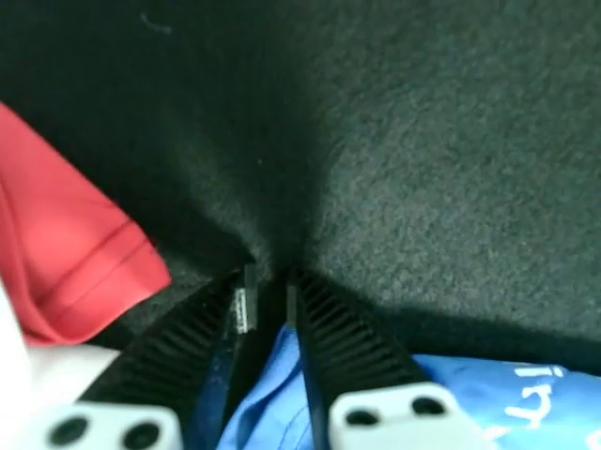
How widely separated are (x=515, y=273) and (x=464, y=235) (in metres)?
0.022

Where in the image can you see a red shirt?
(65,249)

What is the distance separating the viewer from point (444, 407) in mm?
78

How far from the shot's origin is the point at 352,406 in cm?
7.7

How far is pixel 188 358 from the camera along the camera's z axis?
9.2 centimetres

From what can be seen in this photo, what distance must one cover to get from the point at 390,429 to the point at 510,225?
8.7 cm

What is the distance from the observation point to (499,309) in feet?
0.473

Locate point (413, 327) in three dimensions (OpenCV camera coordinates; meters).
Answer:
(0.039, 0.036, 0.147)

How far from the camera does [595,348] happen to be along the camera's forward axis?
0.483ft

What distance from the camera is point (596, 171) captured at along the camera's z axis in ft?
0.418

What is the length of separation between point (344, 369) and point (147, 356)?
0.042 metres

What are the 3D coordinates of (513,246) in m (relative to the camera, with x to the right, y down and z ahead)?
(0.068, 0.007, 0.136)

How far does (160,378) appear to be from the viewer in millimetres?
86

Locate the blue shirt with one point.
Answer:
(272,374)

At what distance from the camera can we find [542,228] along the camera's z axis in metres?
0.134
